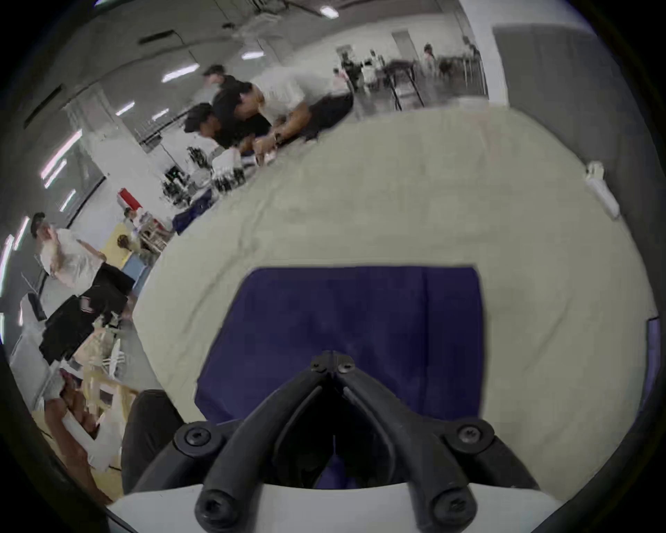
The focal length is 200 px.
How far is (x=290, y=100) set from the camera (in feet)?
2.547

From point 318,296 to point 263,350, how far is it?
0.097 m

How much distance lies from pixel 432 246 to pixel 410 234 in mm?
32

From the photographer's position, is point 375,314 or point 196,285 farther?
point 196,285

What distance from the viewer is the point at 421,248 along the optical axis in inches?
8.23

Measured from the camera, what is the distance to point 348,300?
0.698 ft

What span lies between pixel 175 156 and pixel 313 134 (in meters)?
5.146

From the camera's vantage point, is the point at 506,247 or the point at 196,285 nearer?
the point at 506,247

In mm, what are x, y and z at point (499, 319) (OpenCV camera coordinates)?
(151, 48, 134)

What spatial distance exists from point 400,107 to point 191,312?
3060 millimetres

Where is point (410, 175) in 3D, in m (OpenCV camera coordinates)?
(0.126, -0.150, 0.286)

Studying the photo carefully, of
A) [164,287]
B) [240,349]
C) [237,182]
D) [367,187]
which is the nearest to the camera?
[240,349]

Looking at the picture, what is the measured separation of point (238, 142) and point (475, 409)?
174.5 cm

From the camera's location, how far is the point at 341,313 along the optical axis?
207 mm

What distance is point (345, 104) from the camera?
2.986 ft

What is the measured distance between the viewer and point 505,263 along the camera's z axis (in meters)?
0.152

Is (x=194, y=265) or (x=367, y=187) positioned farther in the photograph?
(x=194, y=265)

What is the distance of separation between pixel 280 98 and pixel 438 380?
1249 millimetres

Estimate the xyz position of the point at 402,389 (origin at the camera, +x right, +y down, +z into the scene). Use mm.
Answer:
(60, 107, 145)

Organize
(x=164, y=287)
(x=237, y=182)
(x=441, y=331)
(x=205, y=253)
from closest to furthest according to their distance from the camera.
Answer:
(x=441, y=331) → (x=205, y=253) → (x=164, y=287) → (x=237, y=182)

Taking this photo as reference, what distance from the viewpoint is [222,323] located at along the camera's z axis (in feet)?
0.937

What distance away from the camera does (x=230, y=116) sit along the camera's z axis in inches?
37.45

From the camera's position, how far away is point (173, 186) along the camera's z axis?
2.763 meters
